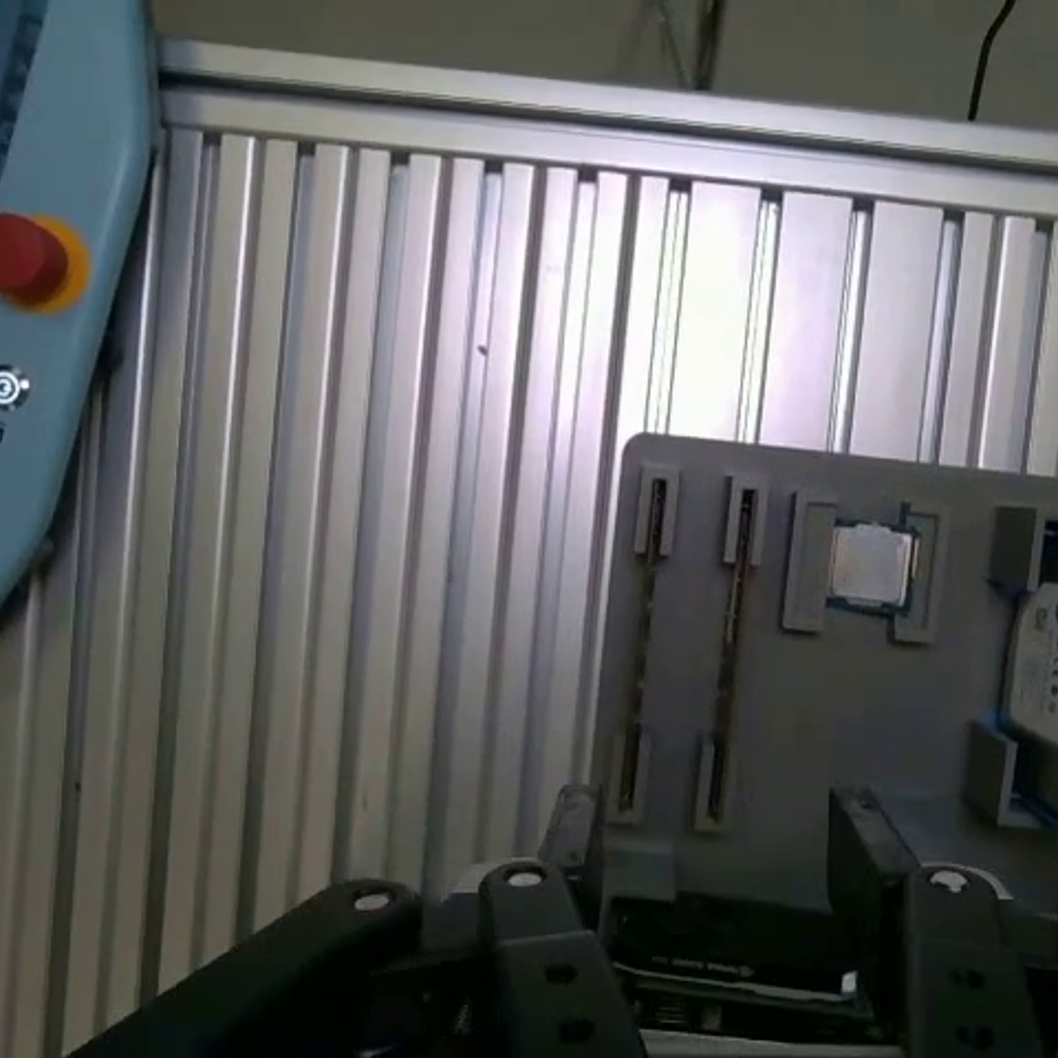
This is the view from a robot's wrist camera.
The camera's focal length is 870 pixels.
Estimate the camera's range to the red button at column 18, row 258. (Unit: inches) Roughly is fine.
12 inches
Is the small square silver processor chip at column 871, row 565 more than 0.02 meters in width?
yep
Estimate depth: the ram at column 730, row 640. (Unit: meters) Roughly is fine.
0.37 meters
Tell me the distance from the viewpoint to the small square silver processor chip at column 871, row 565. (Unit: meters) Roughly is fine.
0.36 meters
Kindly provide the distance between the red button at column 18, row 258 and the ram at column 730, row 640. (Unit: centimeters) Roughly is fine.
31 centimeters
